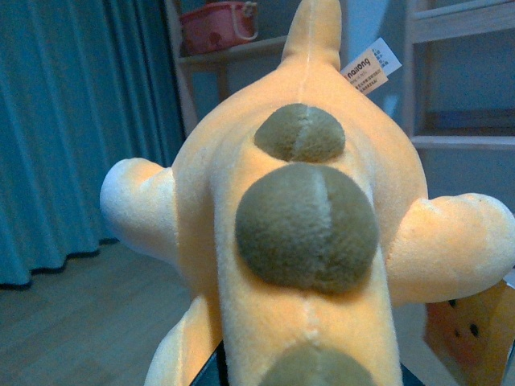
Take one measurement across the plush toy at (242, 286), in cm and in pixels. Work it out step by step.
Real size ≈ 12.9 cm
Endpoints: (149, 369), (409, 141)
Apparent size = √((409 − 149)² + (369 − 141)²) = 346 px
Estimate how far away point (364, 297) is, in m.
0.058
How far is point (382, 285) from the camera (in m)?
0.061
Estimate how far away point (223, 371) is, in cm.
6.2
